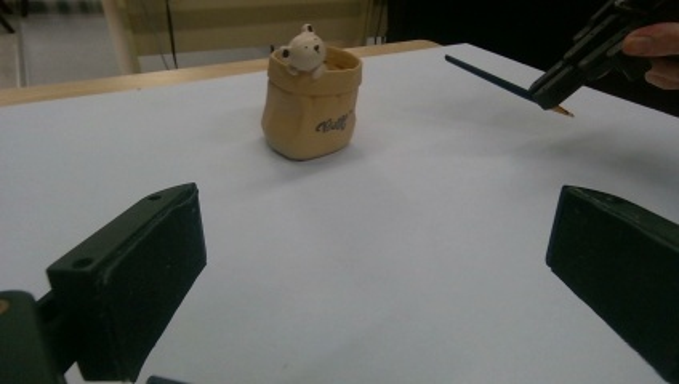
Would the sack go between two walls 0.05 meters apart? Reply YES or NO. NO
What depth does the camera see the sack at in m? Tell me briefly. That's 0.270 meters.
